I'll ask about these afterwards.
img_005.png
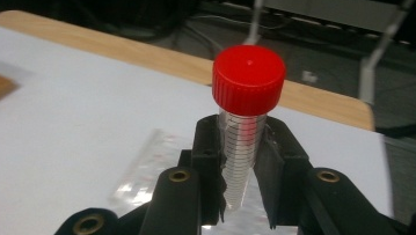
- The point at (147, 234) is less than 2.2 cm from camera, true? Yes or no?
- no
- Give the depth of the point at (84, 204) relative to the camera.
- roughly 26.0 cm
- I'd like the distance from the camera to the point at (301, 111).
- roughly 39.7 cm
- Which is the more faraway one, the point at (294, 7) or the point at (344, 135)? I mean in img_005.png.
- the point at (294, 7)
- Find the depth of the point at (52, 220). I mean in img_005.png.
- roughly 24.7 cm
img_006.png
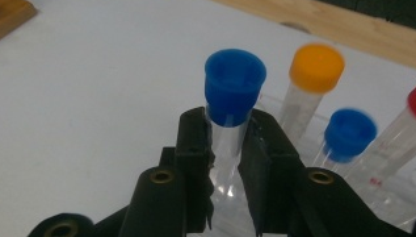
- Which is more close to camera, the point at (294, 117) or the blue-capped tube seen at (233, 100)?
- the blue-capped tube seen at (233, 100)
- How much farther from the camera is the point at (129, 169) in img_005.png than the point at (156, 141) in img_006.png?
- 5.6 cm
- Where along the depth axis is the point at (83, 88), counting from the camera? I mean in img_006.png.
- roughly 26.3 cm
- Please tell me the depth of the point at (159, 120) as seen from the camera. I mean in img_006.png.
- roughly 24.6 cm
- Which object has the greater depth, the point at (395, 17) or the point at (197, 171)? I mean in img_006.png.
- the point at (395, 17)
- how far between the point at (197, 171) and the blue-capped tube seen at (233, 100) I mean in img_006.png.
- roughly 2.2 cm
